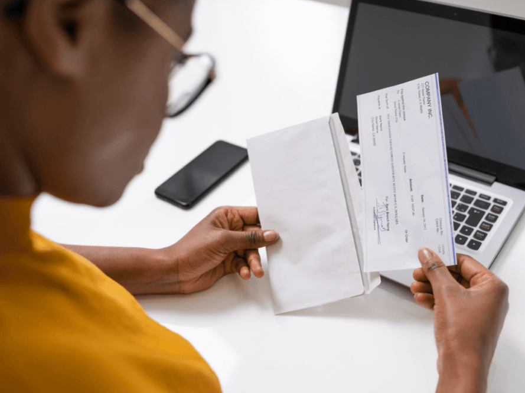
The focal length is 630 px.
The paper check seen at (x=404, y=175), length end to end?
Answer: about 7.8 inches
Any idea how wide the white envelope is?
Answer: about 4.7 inches
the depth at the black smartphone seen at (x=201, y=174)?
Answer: about 36.5 inches
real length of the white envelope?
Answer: about 8.4 inches
